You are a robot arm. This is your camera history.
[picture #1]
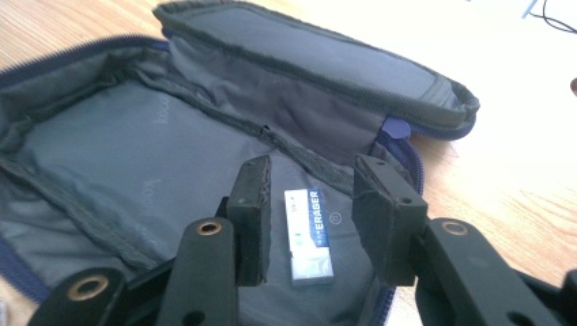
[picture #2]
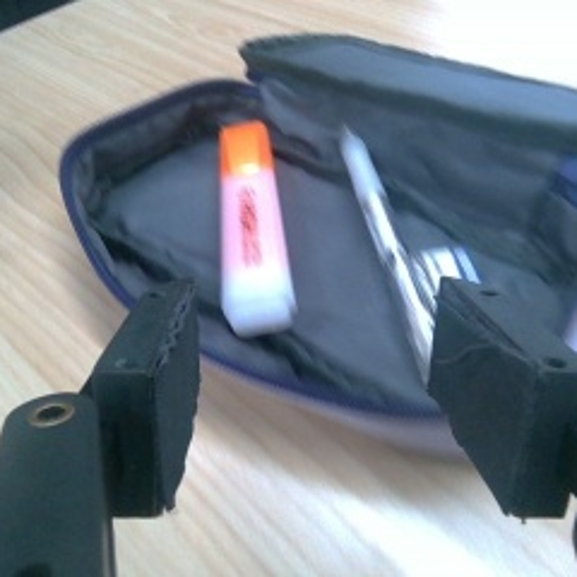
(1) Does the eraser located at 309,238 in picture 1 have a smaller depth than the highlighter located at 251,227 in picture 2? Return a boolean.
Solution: True
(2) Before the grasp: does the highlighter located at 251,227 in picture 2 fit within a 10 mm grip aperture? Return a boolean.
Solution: False
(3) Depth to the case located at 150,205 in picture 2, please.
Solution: 245 mm
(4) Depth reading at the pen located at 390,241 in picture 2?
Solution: 202 mm
